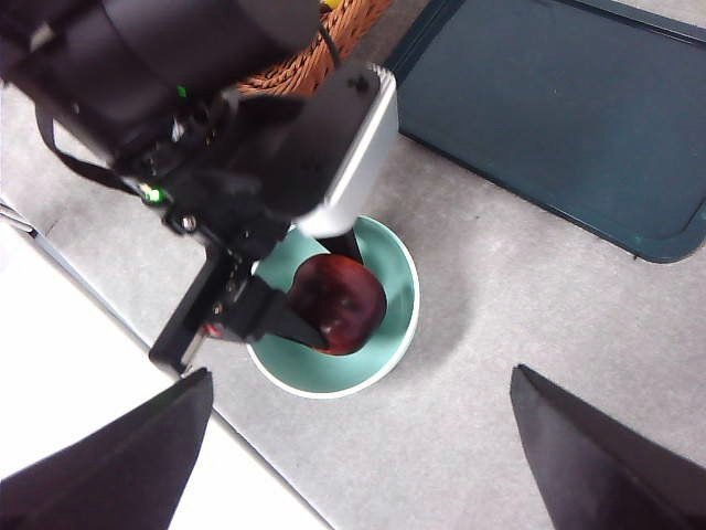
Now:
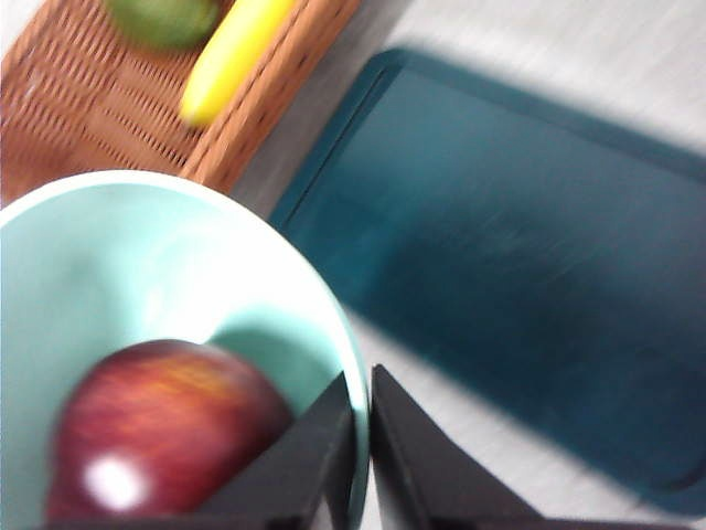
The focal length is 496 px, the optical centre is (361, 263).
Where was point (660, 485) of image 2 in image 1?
[654, 241]
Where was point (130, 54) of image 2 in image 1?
out of view
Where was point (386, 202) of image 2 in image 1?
[468, 66]
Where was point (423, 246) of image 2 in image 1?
[493, 95]
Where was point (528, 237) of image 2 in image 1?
[574, 88]
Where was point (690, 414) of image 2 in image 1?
[679, 198]
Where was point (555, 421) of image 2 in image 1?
[581, 204]
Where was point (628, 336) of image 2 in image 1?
[640, 150]
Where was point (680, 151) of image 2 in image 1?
[688, 31]
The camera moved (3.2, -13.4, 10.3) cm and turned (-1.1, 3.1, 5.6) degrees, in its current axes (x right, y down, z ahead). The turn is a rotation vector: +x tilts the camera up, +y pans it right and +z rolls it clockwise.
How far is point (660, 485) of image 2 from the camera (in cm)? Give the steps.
Match in image 1: (654, 241)
Lens distortion: small
Corrected for the turn = (654, 241) rotated by (1.1, -3.1, -5.6) degrees = (615, 206)
Disparity in y = 206 - 485 = -279 px
Pixels from centre = 206 - 263 = -57 px
Depth = (focal length · move down - pixels from centre · move ahead) / disparity = (496 · (-13.4) - (-57) · 10.3) / (-279) = (-6646.4 - (-587.1)) / (-279) = -6059.3 / (-279) = 21.7 cm
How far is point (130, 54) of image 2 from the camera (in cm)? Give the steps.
Match in image 1: out of view, so can't triangulate
Depth by eye ≈ 36.9 cm
